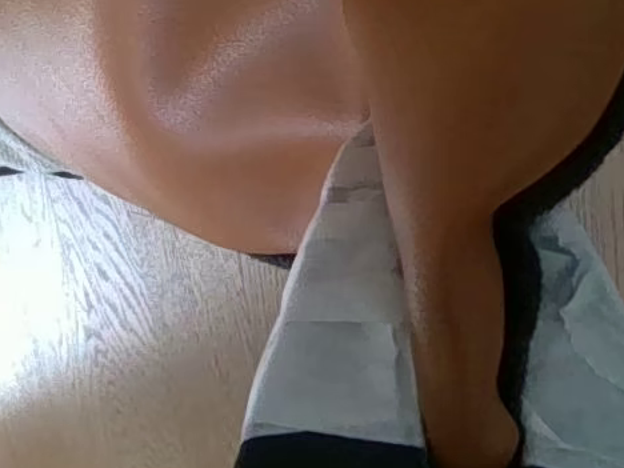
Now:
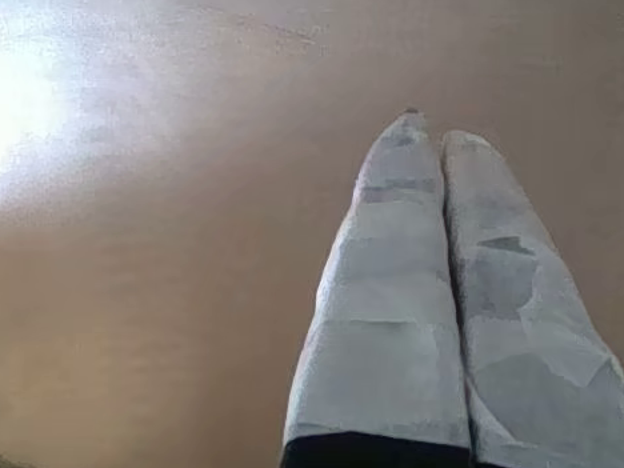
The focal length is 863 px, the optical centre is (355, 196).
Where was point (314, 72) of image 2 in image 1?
[248, 268]
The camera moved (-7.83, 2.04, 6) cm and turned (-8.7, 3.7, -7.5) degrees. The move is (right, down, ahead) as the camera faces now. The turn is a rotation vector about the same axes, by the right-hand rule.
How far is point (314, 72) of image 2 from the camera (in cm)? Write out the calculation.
Match in image 1: (248, 268)
Lens distortion: small
With the camera's turn undone = (248, 268) rotated by (8.7, -3.7, 7.5) degrees = (191, 119)
Disparity in x = 191 - 314 = -123 px
Pixels from centre = 191 - 355 = -164 px
Depth = (focal length * move right - pixels from centre * move ahead) / disparity = (863 * (-7.83) - (-164) * 6) / (-123) = (-6757.29 - (-984)) / (-123) = -5773.29 / (-123) = 46.9 cm
